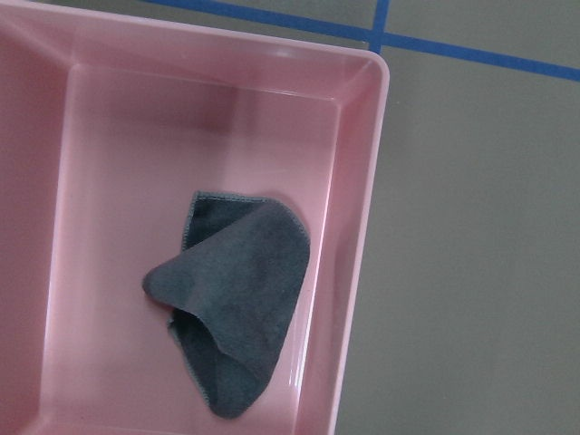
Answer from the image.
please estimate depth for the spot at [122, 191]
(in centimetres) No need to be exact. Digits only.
35

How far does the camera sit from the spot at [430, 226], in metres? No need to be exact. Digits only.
0.37

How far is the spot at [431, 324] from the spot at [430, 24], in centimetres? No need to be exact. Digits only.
26

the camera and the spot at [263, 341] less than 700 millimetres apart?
Yes.

